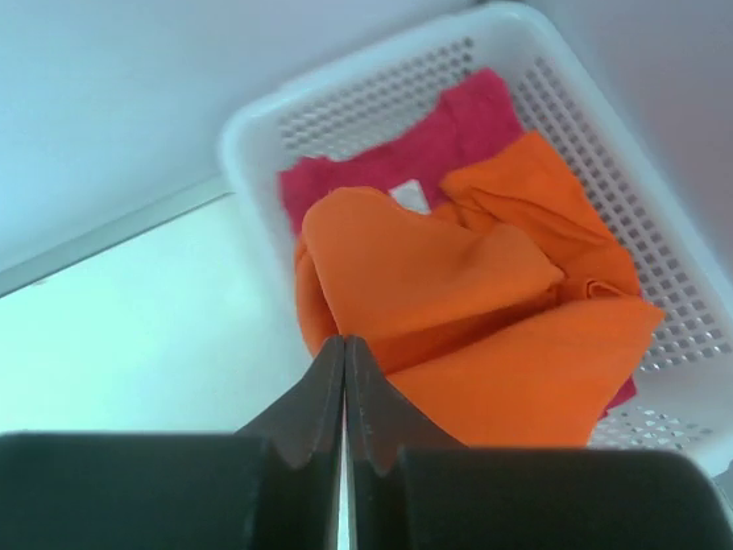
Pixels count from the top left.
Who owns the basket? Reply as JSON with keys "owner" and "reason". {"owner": null, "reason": "can't tell from the photo"}
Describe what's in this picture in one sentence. A dark gripper is over a white perforated plastic basket with orange and magenta-pink fabric in it, next to a pale surface.
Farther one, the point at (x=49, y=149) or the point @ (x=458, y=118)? The point @ (x=458, y=118) is more distant.
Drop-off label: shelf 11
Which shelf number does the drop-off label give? Shelf 11
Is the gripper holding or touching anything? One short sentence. It appears to be gripping or touching the orange fabric at its fingertips.
